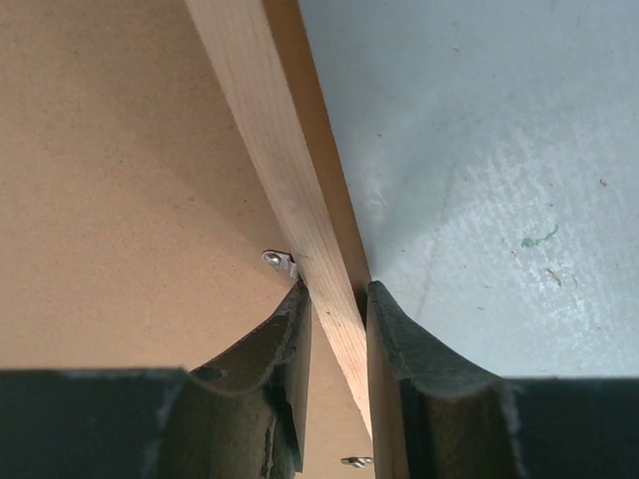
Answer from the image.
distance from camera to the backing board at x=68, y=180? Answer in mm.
About 139 mm from the camera.
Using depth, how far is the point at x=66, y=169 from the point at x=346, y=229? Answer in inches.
Roughly 3.5 in in a straight line.
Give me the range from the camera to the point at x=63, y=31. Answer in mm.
Its depth is about 105 mm.
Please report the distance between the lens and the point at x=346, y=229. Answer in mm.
Maybe 127 mm.
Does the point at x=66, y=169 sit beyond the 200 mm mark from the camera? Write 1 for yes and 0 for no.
0
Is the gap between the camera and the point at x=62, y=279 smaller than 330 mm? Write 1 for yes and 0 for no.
1
